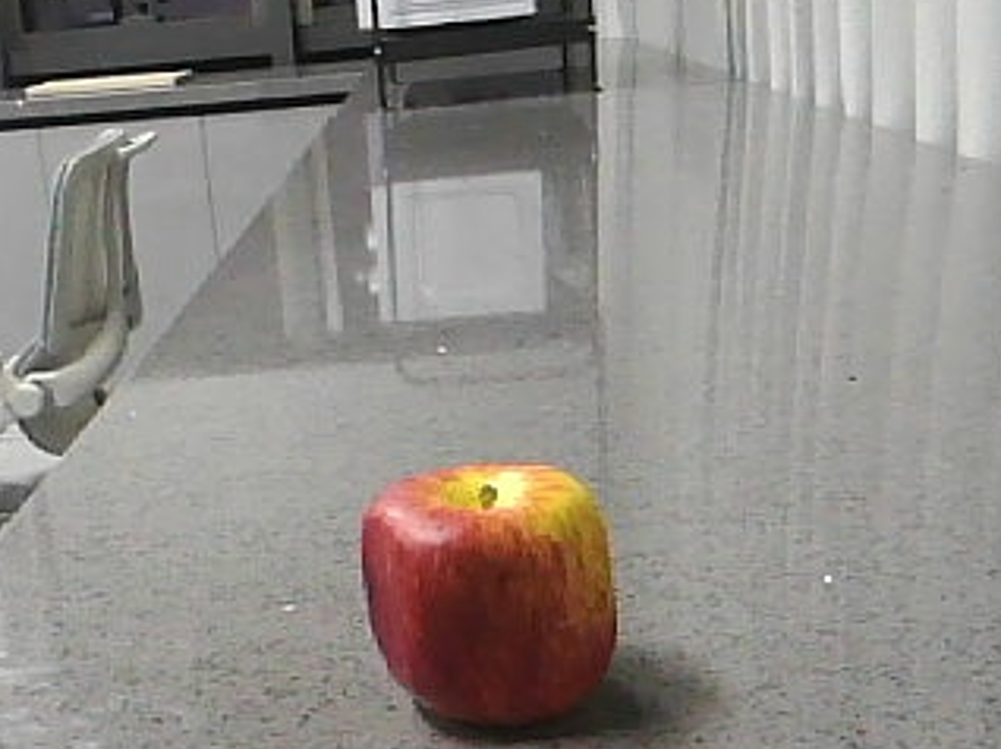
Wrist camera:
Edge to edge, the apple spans 6.8 cm.
